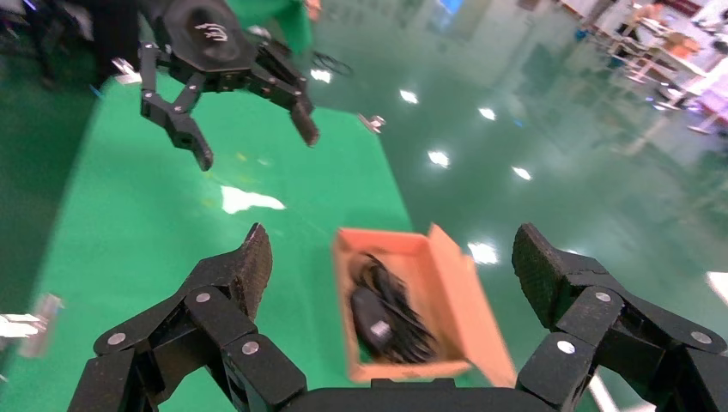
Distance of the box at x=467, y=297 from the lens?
About 694 mm.
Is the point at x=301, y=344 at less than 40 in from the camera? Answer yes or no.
yes
